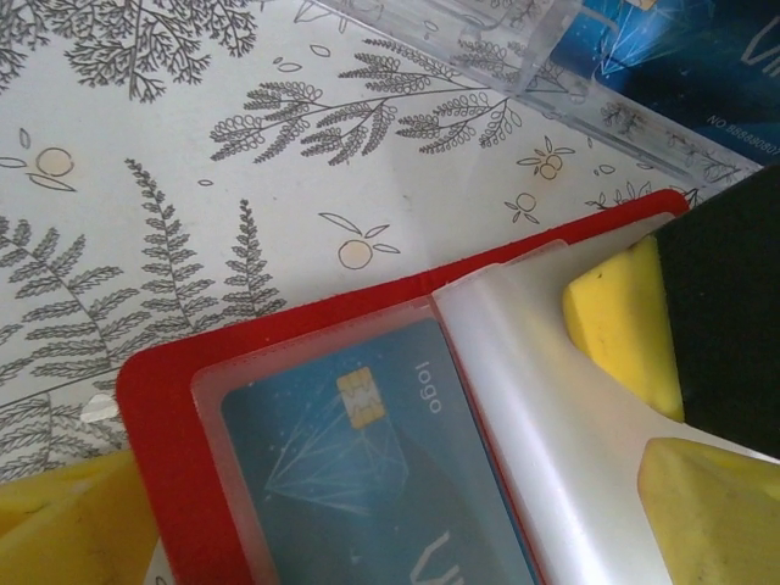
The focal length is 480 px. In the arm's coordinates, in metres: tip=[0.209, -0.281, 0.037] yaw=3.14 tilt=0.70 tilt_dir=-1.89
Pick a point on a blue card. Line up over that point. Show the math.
Blue card: at (355, 463)
Spot straight below the gripper: (397, 463)
Gap right in the image ≈ -0.009 m
Gap up in the image ≈ 0.001 m
Image right, in the arm's axes = (cos(yaw), sin(yaw)) = (cos(3.14), sin(3.14)) = (-1.000, 0.002)
Image up, in the arm's axes = (-sin(yaw), cos(yaw)) = (-0.002, -1.000)
Move = gap right × image right + gap up × image up = -0.009 × (-1.000, 0.002) + 0.001 × (-0.002, -1.000) = (0.009, -0.001) m
New position = tip + move = (0.209, -0.281) + (0.009, -0.001) = (0.218, -0.282) m
Distance to move = √(0.009² + (-0.001)²) = 0.009 m
Lined up before moving (within 0.02 m)? 0.009 < 0.02, so yes
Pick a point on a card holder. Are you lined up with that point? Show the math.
Card holder: at (160, 404)
Spot straight below the gripper: (397, 463)
Gap right in the image ≈ -0.045 m
Gap up in the image ≈ 0.013 m
Image right, in the arm's axes = (cos(yaw), sin(yaw)) = (cos(3.14), sin(3.14)) = (-1.000, 0.002)
Image up, in the arm's axes = (-sin(yaw), cos(yaw)) = (-0.002, -1.000)
Move = gap right × image right + gap up × image up = -0.045 × (-1.000, 0.002) + 0.013 × (-0.002, -1.000) = (0.045, -0.013) m
New position = tip + move = (0.209, -0.281) + (0.045, -0.013) = (0.254, -0.294) m
Distance to move = √(0.045² + (-0.013)²) = 0.047 m
Lined up (within 0.02 m)? 0.047 ≥ 0.02, so no
